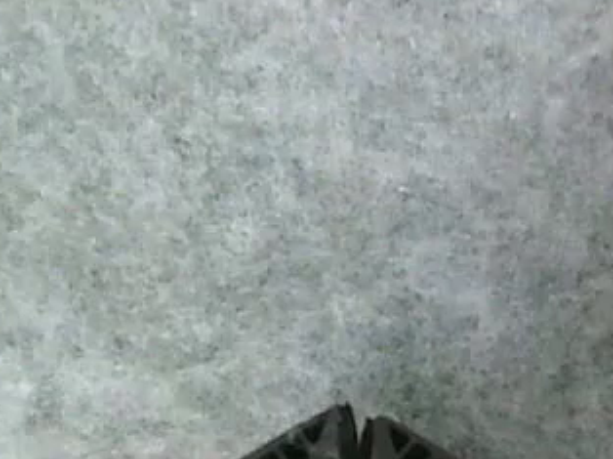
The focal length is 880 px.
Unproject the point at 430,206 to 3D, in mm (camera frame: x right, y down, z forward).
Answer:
(20, -4, 142)

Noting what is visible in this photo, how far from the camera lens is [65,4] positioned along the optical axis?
6.07 inches

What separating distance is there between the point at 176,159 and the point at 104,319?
2.8cm

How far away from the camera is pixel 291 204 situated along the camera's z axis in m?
0.144

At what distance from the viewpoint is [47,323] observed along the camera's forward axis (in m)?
0.144

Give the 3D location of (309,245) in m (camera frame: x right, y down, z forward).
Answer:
(0.000, 0.003, 0.143)

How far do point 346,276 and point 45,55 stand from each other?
6.1 cm

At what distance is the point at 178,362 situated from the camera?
0.463ft

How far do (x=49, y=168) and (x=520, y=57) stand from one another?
7.8cm

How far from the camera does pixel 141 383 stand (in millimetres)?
141

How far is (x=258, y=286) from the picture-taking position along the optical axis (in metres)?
0.142

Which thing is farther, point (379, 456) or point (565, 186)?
point (565, 186)

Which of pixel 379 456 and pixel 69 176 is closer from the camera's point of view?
pixel 379 456

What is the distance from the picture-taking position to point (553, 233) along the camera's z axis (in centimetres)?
13.9

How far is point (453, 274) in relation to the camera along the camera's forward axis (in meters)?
0.139

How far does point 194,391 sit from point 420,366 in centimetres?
3.6

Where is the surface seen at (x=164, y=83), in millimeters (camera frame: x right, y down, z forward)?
(-23, -24, 150)

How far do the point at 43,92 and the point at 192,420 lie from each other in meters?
0.058

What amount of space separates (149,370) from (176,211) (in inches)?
1.00

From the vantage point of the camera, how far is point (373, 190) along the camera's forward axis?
143mm

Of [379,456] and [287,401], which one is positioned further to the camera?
[287,401]
